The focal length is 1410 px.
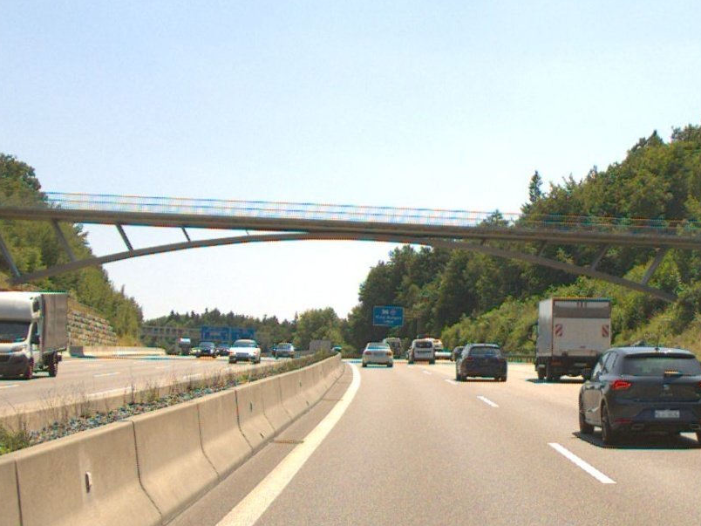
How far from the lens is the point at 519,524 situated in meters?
11.7

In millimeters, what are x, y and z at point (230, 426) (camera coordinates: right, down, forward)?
(-1468, 1928, 17448)

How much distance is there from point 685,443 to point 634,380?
1.88 m

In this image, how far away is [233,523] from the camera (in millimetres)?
11592

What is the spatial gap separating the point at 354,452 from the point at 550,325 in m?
37.3

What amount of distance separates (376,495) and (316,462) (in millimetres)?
3578

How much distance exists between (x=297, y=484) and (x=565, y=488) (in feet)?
9.21

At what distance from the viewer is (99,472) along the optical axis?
32.5ft

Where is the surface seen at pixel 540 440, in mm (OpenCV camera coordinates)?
(2924, 2615, 21522)

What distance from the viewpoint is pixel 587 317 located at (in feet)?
177

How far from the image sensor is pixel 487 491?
1433 cm

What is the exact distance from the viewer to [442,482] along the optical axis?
49.4 ft

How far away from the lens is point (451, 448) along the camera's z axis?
778 inches

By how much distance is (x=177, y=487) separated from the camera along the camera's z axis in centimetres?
1251

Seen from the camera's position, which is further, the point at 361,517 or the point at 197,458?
the point at 197,458

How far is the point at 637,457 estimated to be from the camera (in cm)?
1859

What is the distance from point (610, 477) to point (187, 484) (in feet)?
16.7

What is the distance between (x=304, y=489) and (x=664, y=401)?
22.7 feet

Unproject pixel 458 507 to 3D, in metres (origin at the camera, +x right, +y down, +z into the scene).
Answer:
(0.99, 2.14, 12.84)
